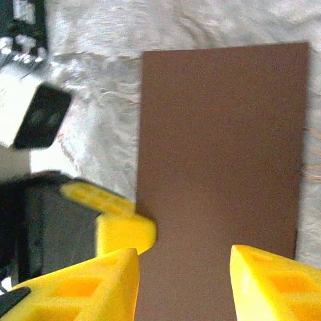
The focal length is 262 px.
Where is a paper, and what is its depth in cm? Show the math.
Location: (225, 134)
Edges: (137, 178), (300, 184)
Apparent size = √((300 − 137)² + (184 − 178)²) = 163 px
Actual size ≈ 9.6 cm
Depth = focal length × actual size ÷ apparent size = 262 × 9.6 ÷ 163 = 15.4 cm
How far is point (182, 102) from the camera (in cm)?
15.9
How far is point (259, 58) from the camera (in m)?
0.15
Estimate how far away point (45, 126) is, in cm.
16.3
